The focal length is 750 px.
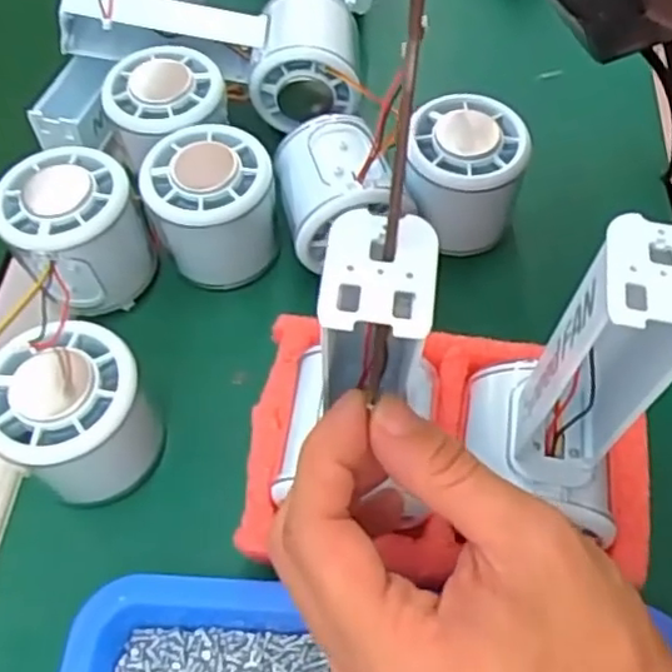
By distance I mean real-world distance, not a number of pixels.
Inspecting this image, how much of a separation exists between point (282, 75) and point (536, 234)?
0.154 metres

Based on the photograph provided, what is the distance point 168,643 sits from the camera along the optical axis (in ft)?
0.915

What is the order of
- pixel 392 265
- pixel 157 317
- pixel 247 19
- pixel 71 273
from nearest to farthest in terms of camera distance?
pixel 392 265 → pixel 71 273 → pixel 157 317 → pixel 247 19

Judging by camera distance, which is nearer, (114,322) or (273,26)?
(114,322)

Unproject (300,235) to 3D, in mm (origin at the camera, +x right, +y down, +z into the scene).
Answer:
(-15, -44, 334)

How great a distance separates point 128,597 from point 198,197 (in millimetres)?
161

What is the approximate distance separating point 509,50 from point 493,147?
0.391 feet

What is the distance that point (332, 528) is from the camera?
0.184 meters

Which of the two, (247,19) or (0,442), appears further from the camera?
(247,19)

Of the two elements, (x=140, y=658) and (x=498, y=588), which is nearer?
(x=498, y=588)

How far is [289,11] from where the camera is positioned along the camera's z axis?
15.67 inches

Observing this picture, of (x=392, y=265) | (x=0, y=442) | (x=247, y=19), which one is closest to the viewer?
(x=392, y=265)

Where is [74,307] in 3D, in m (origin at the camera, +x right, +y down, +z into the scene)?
(-0.121, -0.013, 0.354)

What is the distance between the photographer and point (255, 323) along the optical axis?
1.212 ft

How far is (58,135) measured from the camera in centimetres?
37.6

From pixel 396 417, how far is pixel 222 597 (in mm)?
117

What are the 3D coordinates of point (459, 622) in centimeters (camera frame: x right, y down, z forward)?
(2.9, 6.6, 17.5)

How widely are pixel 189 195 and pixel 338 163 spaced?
2.64 inches

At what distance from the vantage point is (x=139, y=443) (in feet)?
1.053

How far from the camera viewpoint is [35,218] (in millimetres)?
321

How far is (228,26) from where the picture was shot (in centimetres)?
40.5

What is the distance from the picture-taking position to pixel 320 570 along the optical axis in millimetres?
182
